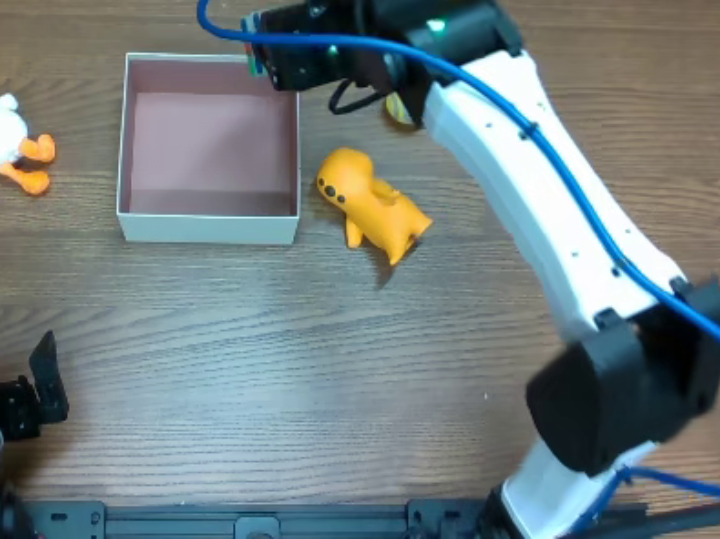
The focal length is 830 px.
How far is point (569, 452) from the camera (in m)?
0.50
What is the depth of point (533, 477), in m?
0.63
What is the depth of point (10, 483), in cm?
71.4
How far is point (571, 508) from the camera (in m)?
0.59
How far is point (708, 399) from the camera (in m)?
0.49
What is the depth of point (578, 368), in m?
0.45
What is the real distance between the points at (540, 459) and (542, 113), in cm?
26.5
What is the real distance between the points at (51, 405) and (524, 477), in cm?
40.2
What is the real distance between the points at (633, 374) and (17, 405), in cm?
49.2
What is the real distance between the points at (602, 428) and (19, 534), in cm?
48.8
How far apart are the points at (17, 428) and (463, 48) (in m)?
0.49
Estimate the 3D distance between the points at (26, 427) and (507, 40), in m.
0.50
